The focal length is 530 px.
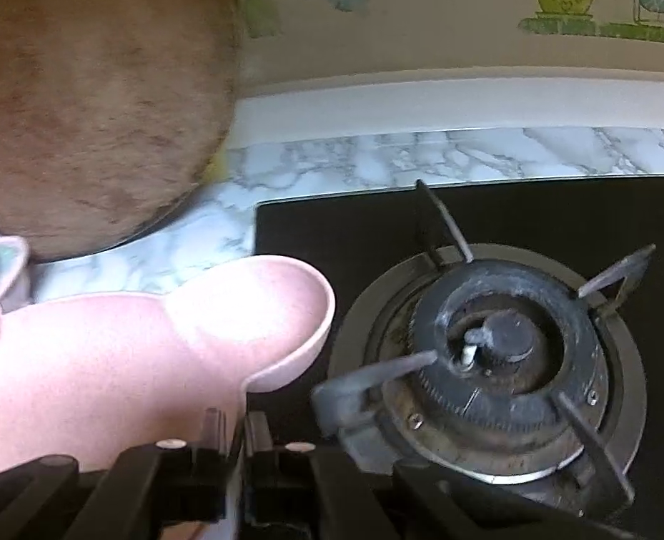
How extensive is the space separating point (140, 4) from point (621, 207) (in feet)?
1.28

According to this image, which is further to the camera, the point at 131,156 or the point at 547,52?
the point at 547,52

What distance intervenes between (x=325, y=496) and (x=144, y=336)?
0.471ft

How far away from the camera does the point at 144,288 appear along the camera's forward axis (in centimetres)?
39.1

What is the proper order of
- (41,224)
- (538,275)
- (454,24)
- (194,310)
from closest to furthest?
(194,310), (538,275), (41,224), (454,24)

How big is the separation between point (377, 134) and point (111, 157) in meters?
0.25

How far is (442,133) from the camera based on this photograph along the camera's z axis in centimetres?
49.1

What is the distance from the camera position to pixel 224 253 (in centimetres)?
41.0

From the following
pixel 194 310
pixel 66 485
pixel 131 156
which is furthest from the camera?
pixel 131 156

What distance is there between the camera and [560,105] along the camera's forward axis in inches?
18.75

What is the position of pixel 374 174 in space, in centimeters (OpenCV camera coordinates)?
(3.8, -8.3, 45.9)

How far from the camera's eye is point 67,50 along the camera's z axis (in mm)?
279

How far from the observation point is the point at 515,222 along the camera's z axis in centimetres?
39.9

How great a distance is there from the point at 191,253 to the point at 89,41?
0.19 m

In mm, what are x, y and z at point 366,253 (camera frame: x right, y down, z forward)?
(25, -12, 391)

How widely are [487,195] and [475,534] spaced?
385 mm

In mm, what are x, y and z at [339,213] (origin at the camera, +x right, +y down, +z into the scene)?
(6, -45, 422)

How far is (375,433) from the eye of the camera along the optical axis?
29.1 cm

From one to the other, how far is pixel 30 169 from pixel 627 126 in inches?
22.09

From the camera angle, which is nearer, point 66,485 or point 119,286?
point 66,485

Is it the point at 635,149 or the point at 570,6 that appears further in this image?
the point at 635,149

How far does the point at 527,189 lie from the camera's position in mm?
422

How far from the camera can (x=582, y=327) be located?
283mm
